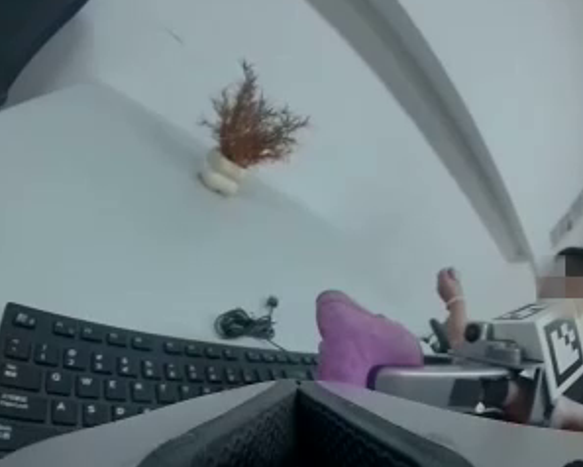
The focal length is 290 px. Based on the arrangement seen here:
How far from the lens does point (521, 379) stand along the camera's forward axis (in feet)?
0.586

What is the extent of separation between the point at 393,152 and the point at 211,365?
116.3 cm

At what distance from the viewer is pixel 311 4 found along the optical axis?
2.630ft

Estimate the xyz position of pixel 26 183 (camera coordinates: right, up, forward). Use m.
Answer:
(-0.297, 0.058, 0.266)

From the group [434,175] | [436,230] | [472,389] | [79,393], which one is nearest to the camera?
[79,393]

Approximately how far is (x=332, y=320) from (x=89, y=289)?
0.215m

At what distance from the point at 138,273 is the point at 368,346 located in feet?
0.788

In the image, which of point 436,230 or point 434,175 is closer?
point 434,175

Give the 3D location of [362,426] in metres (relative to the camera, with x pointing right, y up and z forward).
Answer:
(0.019, -0.051, 0.069)

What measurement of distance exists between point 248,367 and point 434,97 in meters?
1.271

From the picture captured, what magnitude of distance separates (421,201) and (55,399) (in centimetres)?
149.8

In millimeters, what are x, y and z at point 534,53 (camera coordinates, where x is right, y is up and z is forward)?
(1062, 790, 969)

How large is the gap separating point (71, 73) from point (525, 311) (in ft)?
3.634

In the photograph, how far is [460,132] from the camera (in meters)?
1.243

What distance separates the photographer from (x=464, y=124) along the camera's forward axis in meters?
1.148

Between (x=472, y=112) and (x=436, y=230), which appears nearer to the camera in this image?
(x=472, y=112)

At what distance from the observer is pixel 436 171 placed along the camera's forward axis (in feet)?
4.352

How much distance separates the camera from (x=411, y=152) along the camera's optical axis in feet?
3.994

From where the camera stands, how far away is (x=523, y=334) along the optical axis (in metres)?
0.194

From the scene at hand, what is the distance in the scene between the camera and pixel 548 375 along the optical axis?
0.542ft

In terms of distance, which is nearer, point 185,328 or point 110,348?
point 110,348

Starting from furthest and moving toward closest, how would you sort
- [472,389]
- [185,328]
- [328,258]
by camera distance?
[328,258]
[185,328]
[472,389]

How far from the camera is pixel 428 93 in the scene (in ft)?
3.597
